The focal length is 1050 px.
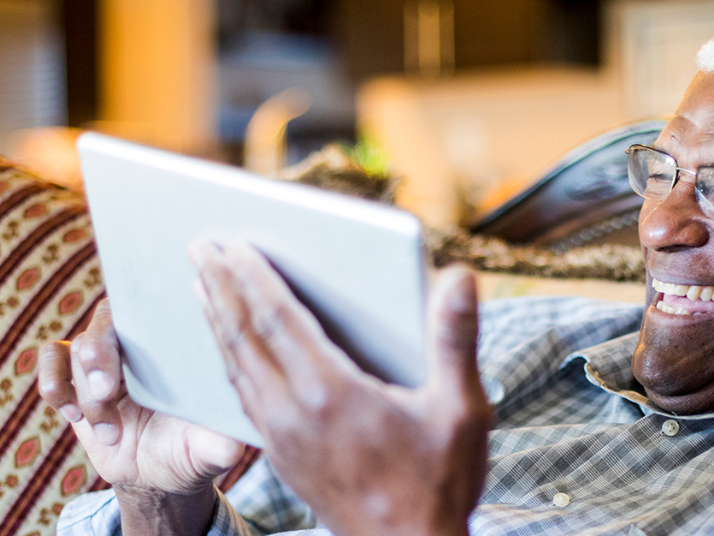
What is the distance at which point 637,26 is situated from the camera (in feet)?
13.9

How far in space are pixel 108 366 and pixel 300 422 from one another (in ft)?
0.85

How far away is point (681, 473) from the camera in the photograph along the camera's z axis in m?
0.96

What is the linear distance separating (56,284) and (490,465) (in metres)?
0.60

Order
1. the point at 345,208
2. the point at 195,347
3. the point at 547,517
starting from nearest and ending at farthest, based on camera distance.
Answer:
the point at 345,208, the point at 195,347, the point at 547,517

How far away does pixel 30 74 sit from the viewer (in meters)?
5.17

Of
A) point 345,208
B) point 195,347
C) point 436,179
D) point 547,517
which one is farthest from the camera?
point 436,179

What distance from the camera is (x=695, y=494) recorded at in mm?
914

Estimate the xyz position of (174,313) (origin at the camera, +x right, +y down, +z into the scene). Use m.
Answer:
(-0.13, 0.03, 0.74)

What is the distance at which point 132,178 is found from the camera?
0.73m

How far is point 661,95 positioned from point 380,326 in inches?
153

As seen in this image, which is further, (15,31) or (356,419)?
(15,31)

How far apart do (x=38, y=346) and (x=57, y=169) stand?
9.65 feet

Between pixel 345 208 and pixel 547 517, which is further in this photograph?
pixel 547 517

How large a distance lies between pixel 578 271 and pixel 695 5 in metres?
3.07

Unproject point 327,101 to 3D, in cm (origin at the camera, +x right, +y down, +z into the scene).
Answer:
(-14, -83, 530)

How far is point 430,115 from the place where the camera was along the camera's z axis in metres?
4.99

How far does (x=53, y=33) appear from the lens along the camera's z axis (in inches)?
206

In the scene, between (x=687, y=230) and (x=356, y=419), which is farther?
(x=687, y=230)

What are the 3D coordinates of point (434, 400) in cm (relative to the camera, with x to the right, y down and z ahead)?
(4, 7, 59)

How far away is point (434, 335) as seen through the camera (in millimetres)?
570

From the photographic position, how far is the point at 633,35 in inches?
167

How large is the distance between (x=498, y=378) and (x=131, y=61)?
16.0 ft
